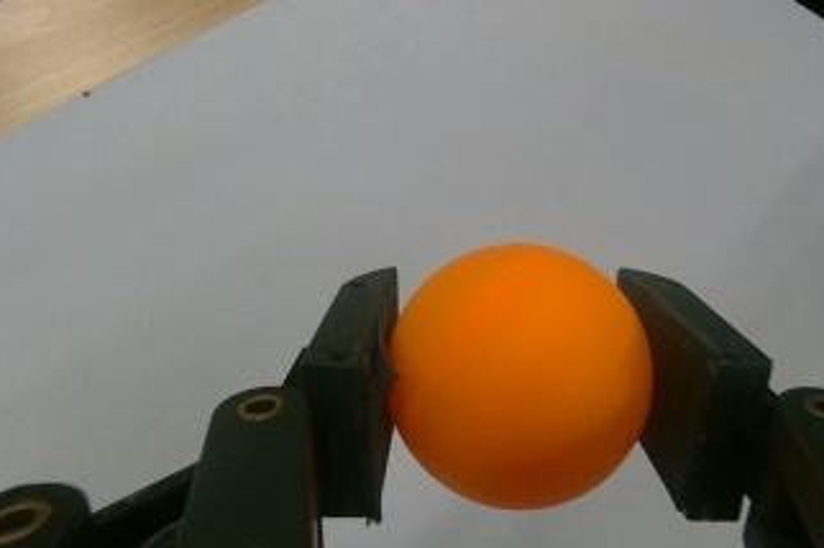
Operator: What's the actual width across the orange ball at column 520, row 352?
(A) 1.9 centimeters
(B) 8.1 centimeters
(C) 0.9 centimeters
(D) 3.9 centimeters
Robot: D
